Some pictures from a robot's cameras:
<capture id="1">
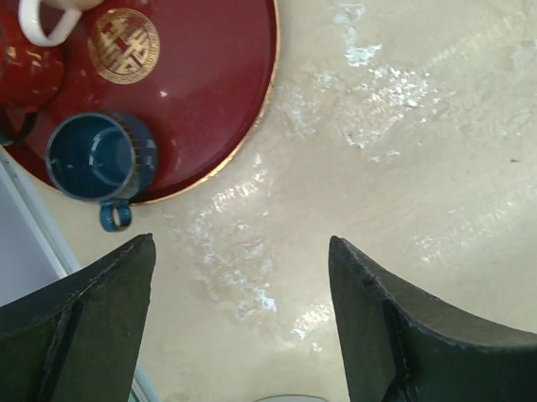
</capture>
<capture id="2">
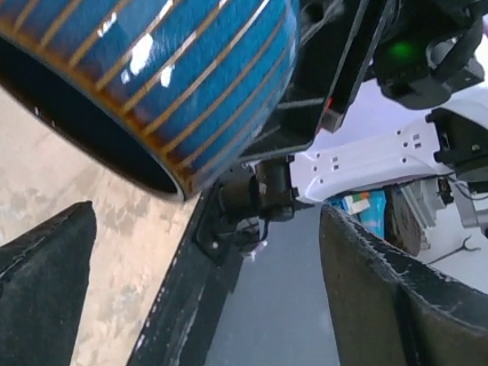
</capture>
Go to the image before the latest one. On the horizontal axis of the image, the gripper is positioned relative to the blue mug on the right.
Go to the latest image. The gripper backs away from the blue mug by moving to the right.
